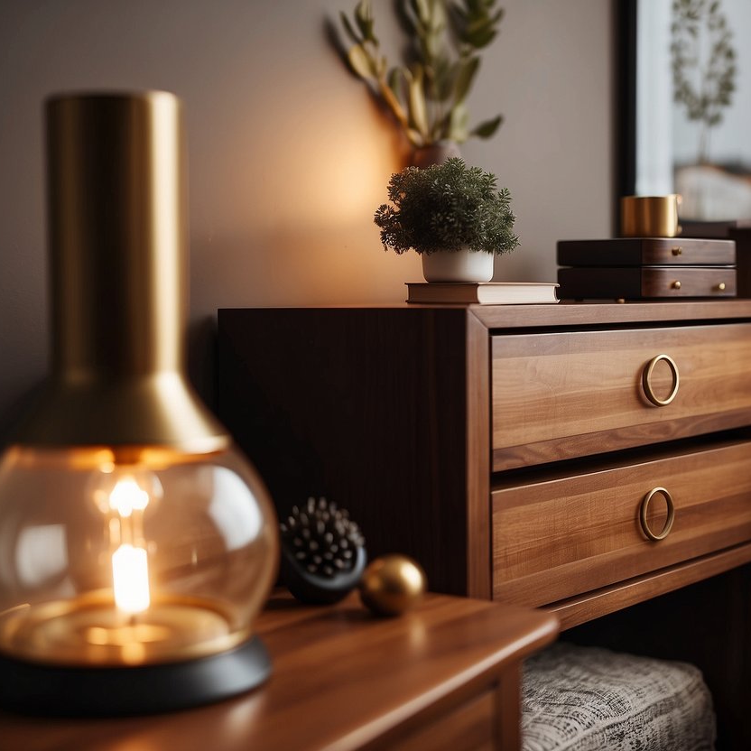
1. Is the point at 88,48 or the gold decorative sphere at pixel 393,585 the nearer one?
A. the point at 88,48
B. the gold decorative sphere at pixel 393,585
B.
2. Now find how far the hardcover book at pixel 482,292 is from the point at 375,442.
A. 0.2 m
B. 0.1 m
A.
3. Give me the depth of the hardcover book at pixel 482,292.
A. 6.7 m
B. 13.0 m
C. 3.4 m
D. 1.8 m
D.
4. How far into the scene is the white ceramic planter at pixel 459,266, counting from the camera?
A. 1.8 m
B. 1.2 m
A.
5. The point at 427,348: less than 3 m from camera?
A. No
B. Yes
B.
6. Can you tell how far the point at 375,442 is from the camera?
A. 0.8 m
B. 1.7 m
B.
